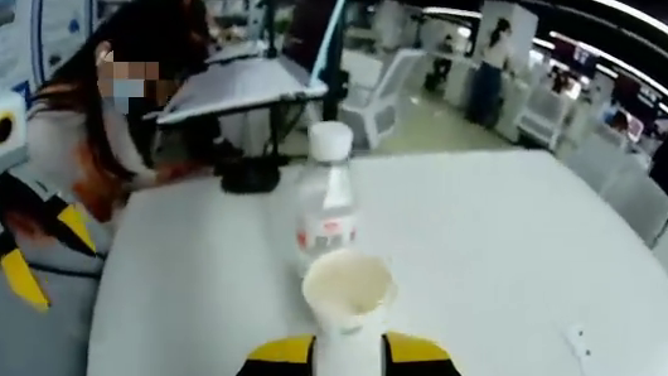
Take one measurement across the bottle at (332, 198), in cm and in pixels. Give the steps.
True size ≈ 4.7 cm
Endpoints: (296, 198), (354, 198)
Size in pixels = 354 − 296 = 58 px
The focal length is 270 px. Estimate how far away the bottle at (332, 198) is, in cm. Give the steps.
Distance from the camera = focal length × true size ÷ size in pixels = 270 × 4.7 ÷ 58 = 21.9 cm
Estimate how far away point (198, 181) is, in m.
0.422
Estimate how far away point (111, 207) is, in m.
0.464
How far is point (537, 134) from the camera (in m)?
2.029
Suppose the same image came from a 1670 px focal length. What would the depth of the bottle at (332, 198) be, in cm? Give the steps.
Distance from the camera = focal length × true size ÷ size in pixels = 1670 × 4.7 ÷ 58 = 135.3 cm
